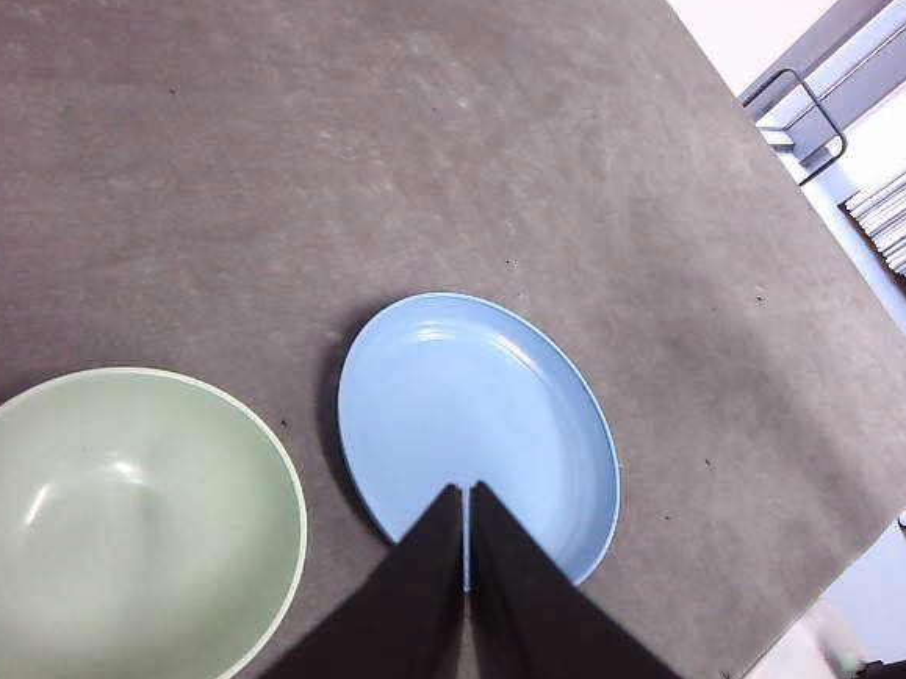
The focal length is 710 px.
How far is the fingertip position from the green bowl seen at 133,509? 263mm
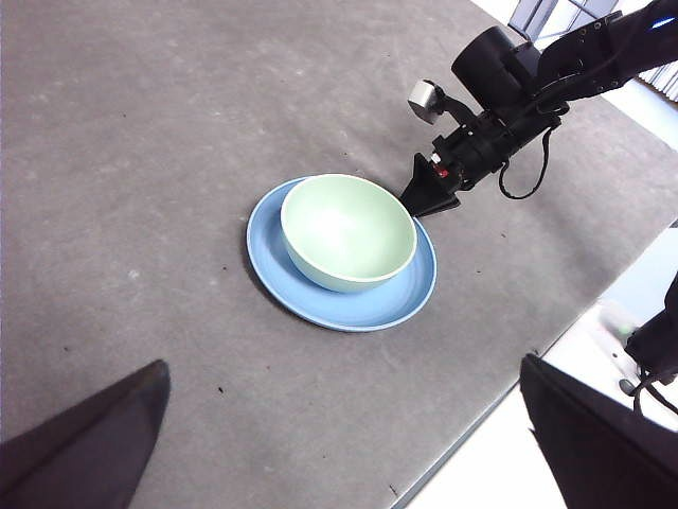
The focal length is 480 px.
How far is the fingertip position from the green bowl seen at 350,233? 399mm
